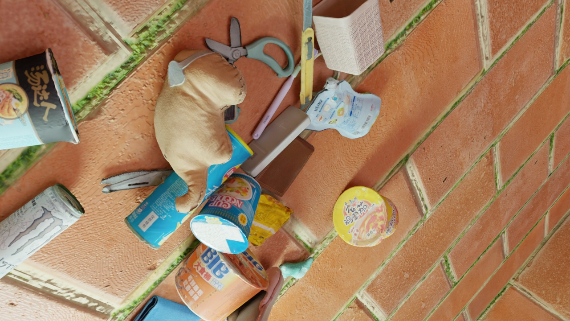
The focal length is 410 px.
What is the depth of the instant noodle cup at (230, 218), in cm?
67.7
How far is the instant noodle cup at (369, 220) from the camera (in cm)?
97.2
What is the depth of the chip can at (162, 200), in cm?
63.7
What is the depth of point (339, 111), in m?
0.788
